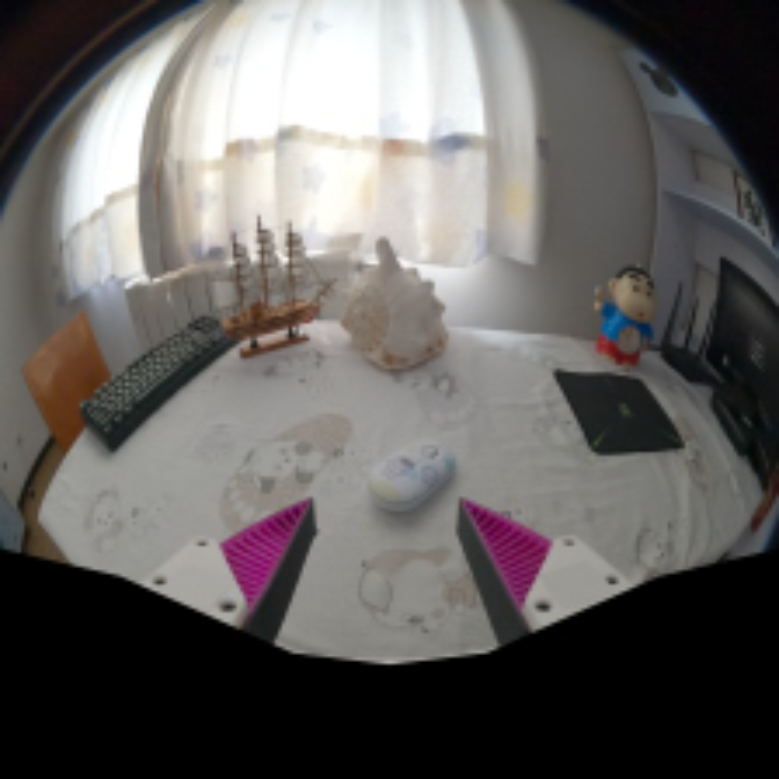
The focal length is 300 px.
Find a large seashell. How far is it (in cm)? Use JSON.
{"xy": [394, 321], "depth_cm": 45.7}
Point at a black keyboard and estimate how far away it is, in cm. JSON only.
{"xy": [151, 380], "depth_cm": 36.2}
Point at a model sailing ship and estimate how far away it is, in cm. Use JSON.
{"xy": [272, 300], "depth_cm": 49.0}
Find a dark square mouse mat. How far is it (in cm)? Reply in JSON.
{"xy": [624, 419], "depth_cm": 38.7}
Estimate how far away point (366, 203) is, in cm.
67.6
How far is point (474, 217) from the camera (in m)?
0.586
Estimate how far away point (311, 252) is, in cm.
72.3
